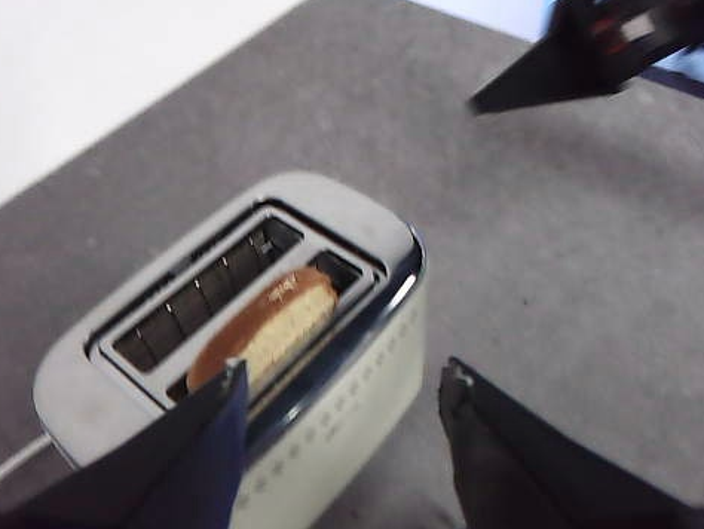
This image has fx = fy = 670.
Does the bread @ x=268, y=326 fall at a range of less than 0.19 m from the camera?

nope

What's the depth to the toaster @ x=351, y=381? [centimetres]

It's 41.6 cm away.

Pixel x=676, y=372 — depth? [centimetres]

58.2 cm or so.

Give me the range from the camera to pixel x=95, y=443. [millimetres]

Approximately 379 mm.

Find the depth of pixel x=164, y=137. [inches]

Estimated at 31.8 in.

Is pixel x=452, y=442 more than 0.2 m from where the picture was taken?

nope

